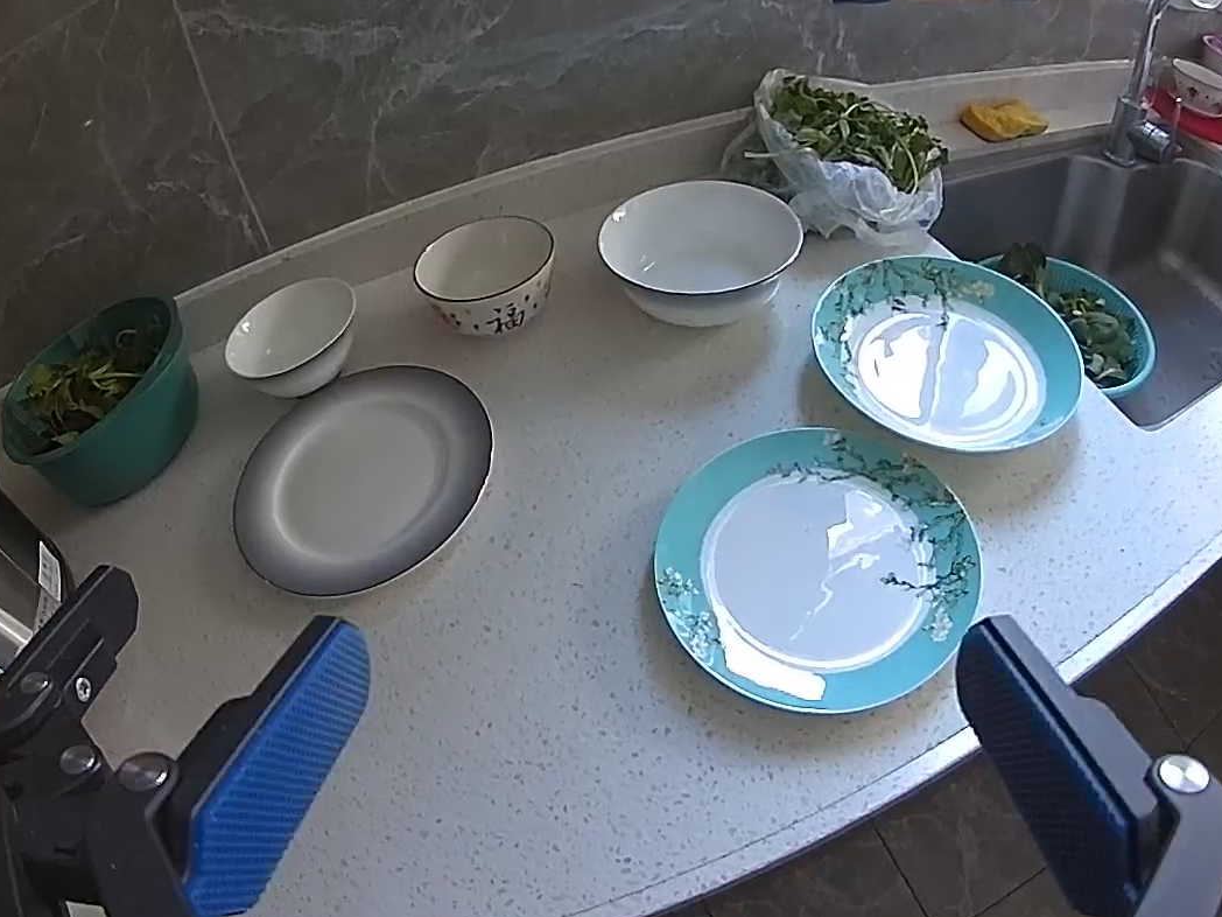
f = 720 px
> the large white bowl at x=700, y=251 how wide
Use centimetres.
15.6 centimetres.
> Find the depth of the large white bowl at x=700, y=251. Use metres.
0.593 metres.
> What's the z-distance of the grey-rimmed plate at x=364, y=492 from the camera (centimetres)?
44.9 centimetres.
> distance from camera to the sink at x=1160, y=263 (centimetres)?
97.4 centimetres.
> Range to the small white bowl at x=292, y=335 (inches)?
21.2 inches.
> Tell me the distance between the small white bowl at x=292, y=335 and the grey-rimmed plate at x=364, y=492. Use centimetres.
18.3 centimetres.
